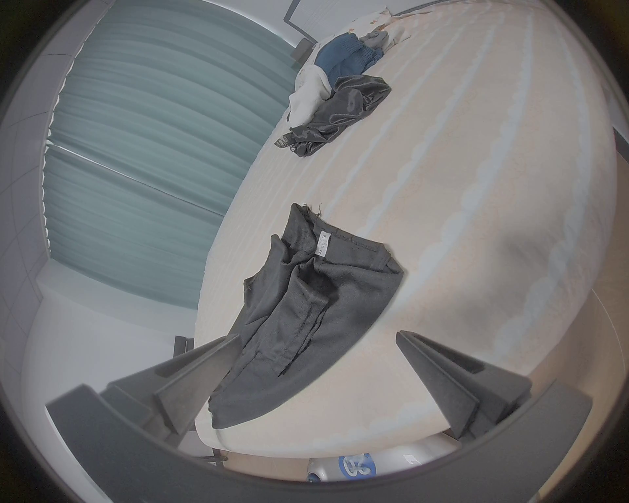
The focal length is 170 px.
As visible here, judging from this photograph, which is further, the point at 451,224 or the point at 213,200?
the point at 213,200

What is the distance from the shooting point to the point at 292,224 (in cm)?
26.0

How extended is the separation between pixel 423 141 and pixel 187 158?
5.849 ft

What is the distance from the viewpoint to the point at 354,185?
20.8 cm

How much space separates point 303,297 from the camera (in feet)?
0.53

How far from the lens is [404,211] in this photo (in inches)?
5.69

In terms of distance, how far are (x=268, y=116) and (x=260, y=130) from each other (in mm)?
138

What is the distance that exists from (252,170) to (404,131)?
108.2cm

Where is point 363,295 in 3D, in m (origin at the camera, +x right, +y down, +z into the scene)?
(0.042, 0.038, 0.139)

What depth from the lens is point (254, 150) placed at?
1.36 meters

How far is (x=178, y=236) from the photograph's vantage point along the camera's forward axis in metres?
1.55

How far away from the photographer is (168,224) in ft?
4.73

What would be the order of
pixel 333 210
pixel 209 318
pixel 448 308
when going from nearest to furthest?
pixel 448 308 → pixel 333 210 → pixel 209 318

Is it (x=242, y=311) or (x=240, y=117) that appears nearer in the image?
(x=242, y=311)

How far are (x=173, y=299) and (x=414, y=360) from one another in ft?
9.46

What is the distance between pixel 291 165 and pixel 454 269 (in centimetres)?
44.0

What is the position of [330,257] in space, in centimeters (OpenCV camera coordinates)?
(1.9, 0.7, 20.1)

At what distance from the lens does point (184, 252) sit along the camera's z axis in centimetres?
168.4

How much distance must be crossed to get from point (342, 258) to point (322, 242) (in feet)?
0.14

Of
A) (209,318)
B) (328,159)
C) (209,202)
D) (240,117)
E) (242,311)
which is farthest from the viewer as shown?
(209,202)

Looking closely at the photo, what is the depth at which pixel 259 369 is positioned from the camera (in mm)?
219

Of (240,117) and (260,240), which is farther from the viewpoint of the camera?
(240,117)

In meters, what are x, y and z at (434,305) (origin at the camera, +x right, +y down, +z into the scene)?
(0.085, 0.038, 0.102)
